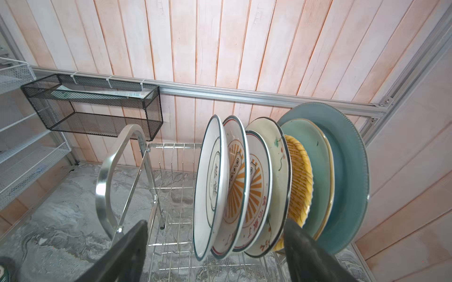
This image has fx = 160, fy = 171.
Input: What is the two-direction offset between the gripper axis and the grey-blue plate seen at [339, 130] (centimeters)?
Output: Right 15.8 centimetres / up 0.7 centimetres.
Input: Should you shift left or right to be lined up with the yellow woven plate seen at [302, 168]?
Output: Right.
Input: What advance is still needed to bring the fingertips level with the grey-blue plate seen at [339, 130] (centimeters)?
Output: 11.6 centimetres.
Input: How far must the end effector move forward until its tips are level with the yellow woven plate seen at [302, 168] (centimeters)?
Output: 10.8 centimetres.
